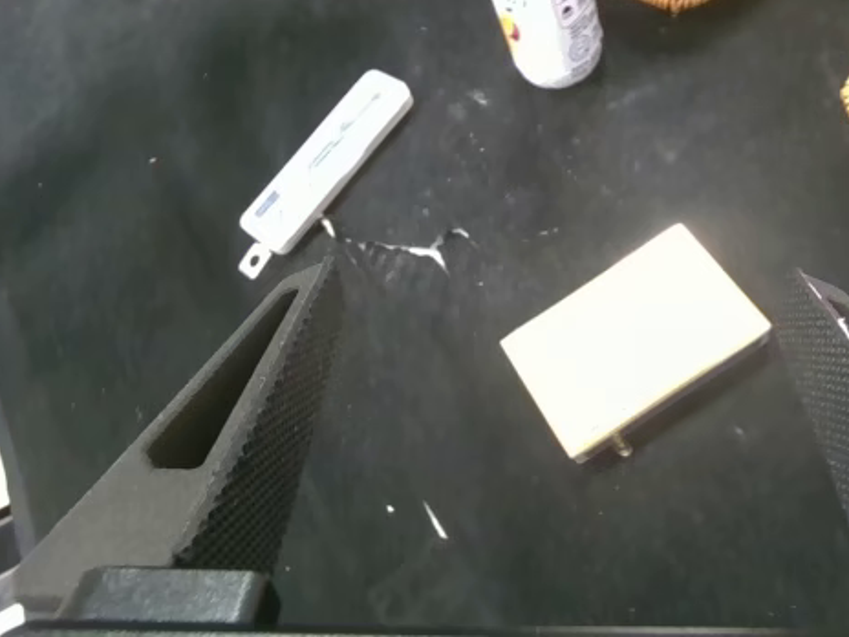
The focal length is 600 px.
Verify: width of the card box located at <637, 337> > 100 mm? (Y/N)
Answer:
N
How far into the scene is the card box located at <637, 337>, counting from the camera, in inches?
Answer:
9.9 in
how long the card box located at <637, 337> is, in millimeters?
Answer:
96 mm
